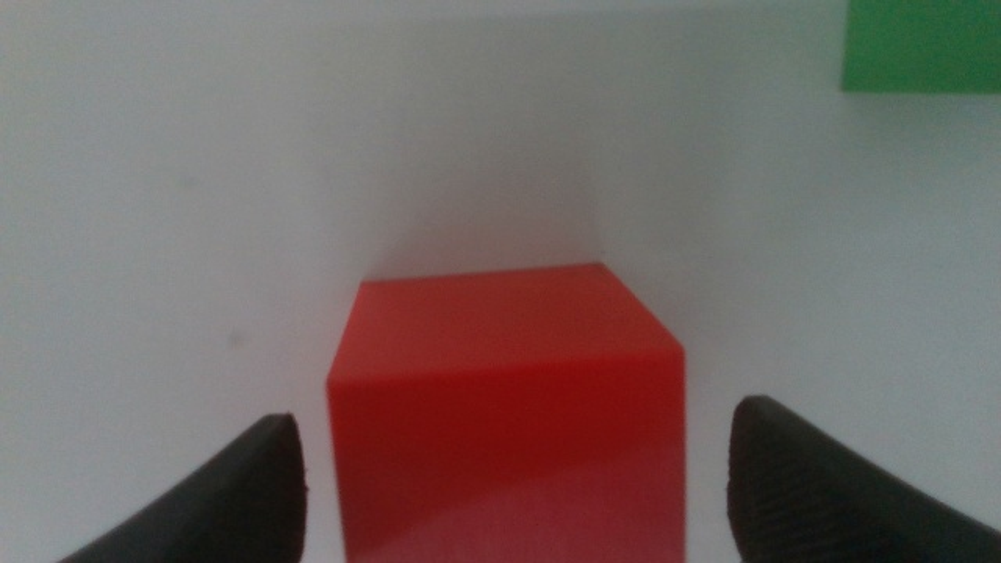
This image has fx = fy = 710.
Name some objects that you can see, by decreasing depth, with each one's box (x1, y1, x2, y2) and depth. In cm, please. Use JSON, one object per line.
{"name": "green block", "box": [841, 0, 1001, 94], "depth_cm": 14.9}
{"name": "red block", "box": [327, 264, 685, 563], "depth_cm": 10.3}

